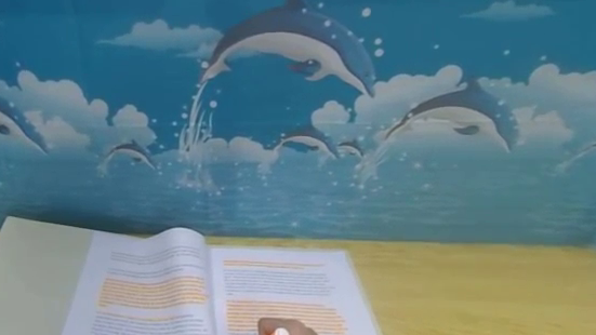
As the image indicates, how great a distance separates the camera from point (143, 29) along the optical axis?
0.528m

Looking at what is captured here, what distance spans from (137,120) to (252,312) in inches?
11.94

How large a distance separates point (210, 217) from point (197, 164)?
117mm

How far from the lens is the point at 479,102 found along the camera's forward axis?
0.666 m

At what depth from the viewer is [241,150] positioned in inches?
26.41

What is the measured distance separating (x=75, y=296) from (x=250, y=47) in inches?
15.61

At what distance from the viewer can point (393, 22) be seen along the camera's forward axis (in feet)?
1.887

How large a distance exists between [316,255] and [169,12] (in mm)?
444

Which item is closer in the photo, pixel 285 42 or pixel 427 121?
pixel 285 42

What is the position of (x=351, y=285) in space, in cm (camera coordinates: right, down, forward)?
(6.7, 17.3, 73.5)

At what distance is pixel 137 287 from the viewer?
0.651m

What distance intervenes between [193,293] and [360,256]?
0.264 meters

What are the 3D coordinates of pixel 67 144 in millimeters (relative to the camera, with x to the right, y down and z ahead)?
(-295, -31, 621)

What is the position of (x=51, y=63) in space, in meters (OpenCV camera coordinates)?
(-0.281, -0.134, 0.546)

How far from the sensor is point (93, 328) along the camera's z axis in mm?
583

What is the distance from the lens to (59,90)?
570 mm

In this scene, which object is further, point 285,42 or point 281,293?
point 281,293

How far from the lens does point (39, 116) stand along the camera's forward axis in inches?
23.31

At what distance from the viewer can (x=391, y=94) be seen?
0.637 m

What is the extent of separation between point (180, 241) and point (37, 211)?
0.758 feet
